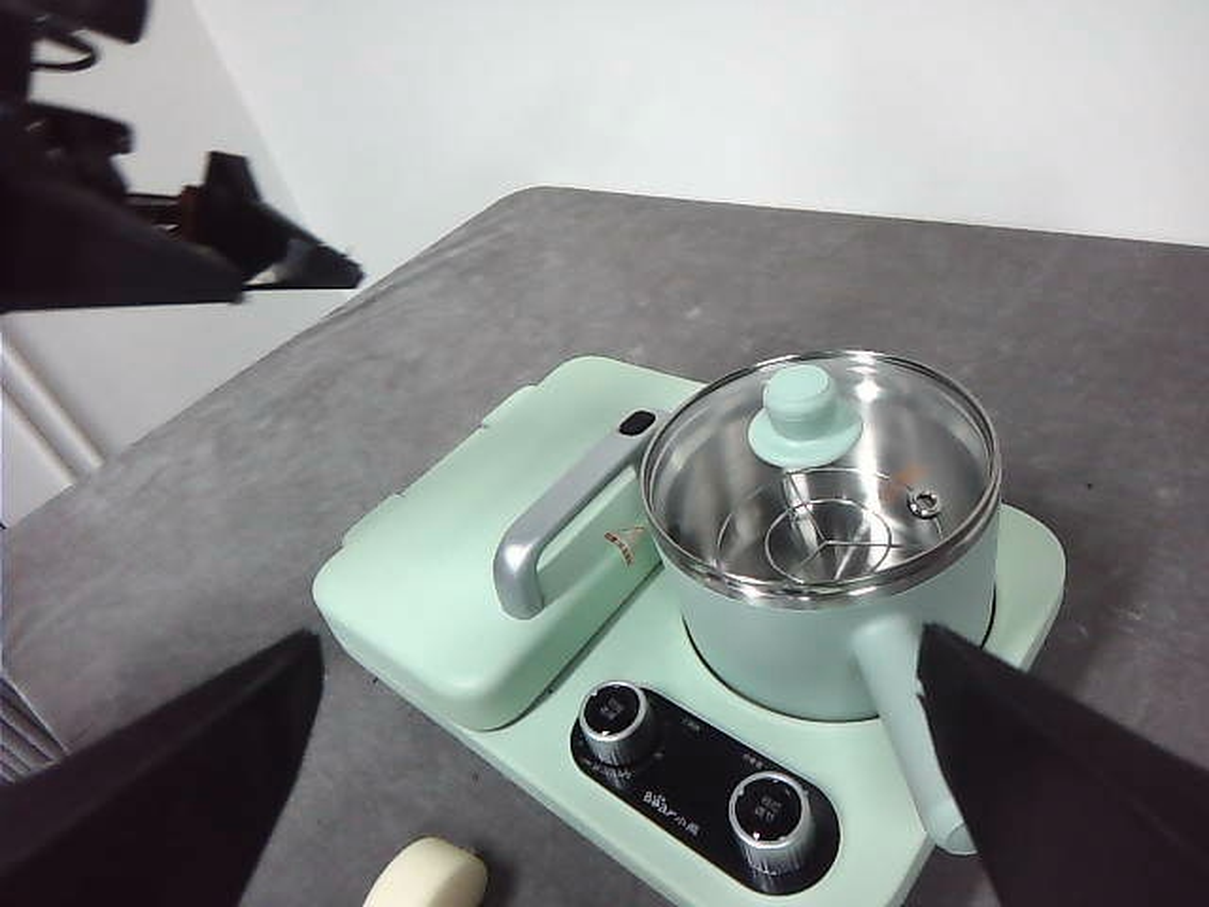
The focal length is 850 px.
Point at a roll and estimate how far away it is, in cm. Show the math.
Pixel: (429, 875)
Edge pixels: (382, 872), (486, 872)
Size in the image = 486 - 382 = 104 px
Physical size ≈ 4.9 cm
Distance from the camera = focal length * physical size / size in the image = 850 * 4.9 / 104 = 40.0 cm
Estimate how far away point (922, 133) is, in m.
0.76
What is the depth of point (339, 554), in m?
0.51
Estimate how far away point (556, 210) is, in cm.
105.7
